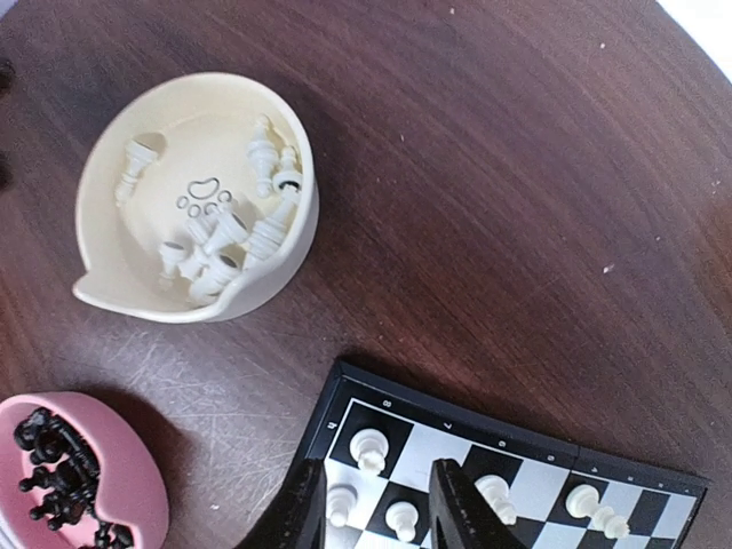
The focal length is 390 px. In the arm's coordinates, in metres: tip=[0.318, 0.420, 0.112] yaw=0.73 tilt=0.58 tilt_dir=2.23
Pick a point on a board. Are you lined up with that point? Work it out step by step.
Board: at (428, 429)
Where the gripper would land: (369, 416)
Error right in the picture ≈ 0.028 m
Error up in the picture ≈ -0.008 m
Picture right, in the arm's axes = (cos(yaw), sin(yaw)) = (cos(0.73), sin(0.73)) = (0.745, 0.667)
Picture up, in the arm's axes = (-sin(yaw), cos(yaw)) = (-0.667, 0.745)
Move = error right × picture right + error up × picture up = 0.028 × (0.745, 0.667) + (-0.008) × (-0.667, 0.745) = (0.026, 0.013) m
Goal = tip + move = (0.318, 0.420) + (0.026, 0.013) = (0.344, 0.433) m
Length of the move = √(0.026² + 0.013²) = 0.029 m
Lined up (within 0.02 m)? 0.029 ≥ 0.02, so no
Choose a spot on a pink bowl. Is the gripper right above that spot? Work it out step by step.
Pink bowl: at (130, 496)
Where the gripper would land: (369, 416)
Error right in the picture ≈ -0.119 m
Error up in the picture ≈ -0.044 m
Picture right, in the arm's axes = (cos(yaw), sin(yaw)) = (cos(0.73), sin(0.73)) = (0.745, 0.667)
Picture up, in the arm's axes = (-sin(yaw), cos(yaw)) = (-0.667, 0.745)
Move = error right × picture right + error up × picture up = -0.119 × (0.745, 0.667) + (-0.044) × (-0.667, 0.745) = (-0.059, -0.112) m
Goal = tip + move = (0.318, 0.420) + (-0.059, -0.112) = (0.259, 0.308) m
Length of the move = √((-0.059)² + (-0.112)²) = 0.127 m
Lined up (within 0.02 m)? 0.127 ≥ 0.02, so no
